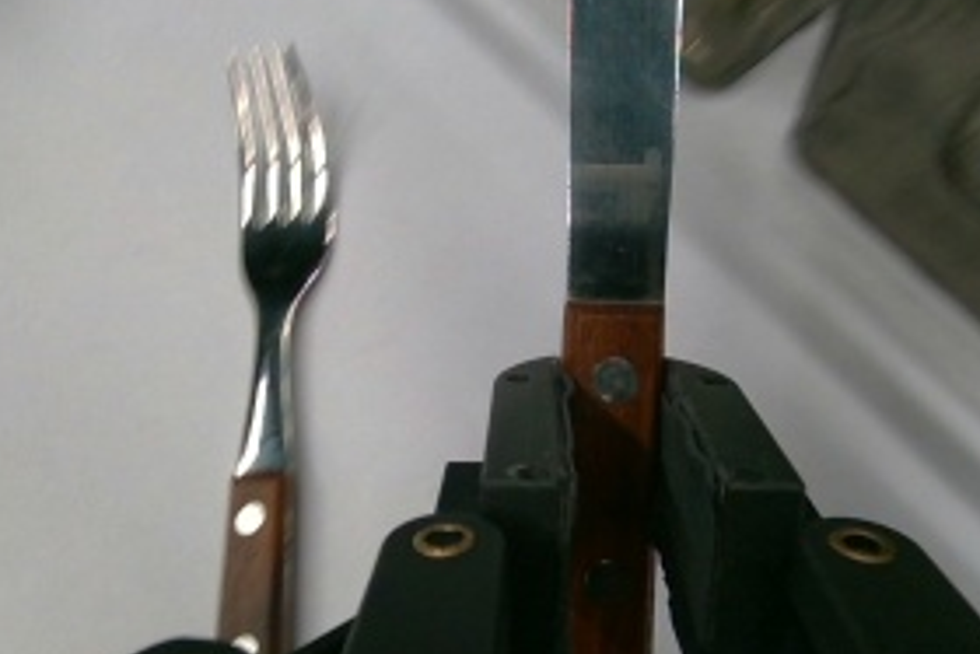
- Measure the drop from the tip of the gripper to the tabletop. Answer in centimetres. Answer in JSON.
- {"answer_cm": 5.4}
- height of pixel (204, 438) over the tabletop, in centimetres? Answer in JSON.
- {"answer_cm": 0.0}
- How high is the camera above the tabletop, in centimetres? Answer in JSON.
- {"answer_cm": 16.2}
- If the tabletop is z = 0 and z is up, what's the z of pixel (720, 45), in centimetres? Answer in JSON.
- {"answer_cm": 1.6}
